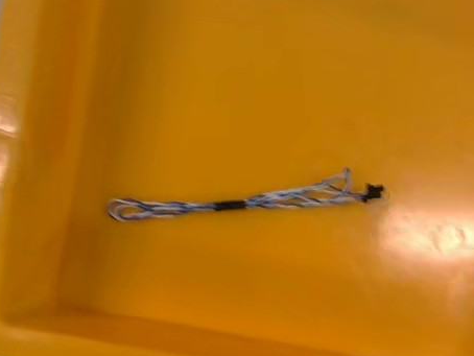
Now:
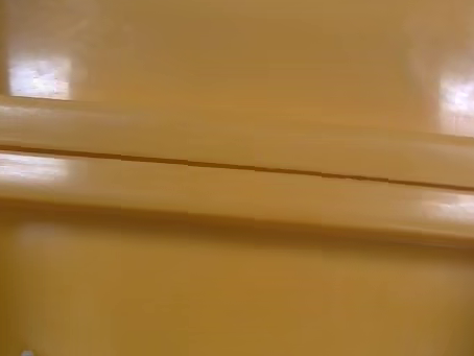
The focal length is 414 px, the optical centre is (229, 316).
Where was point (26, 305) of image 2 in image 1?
out of view
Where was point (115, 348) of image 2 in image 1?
out of view
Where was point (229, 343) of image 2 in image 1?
out of view
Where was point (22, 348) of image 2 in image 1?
out of view
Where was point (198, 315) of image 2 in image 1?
out of view
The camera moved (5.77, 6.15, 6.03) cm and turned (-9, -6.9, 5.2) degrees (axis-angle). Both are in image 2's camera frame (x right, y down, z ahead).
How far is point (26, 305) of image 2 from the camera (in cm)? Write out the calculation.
Match in image 1: out of view, so can't triangulate
Depth ≈ 21.1 cm
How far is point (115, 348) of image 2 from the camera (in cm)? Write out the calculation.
Match in image 1: out of view, so can't triangulate
Depth ≈ 21.6 cm
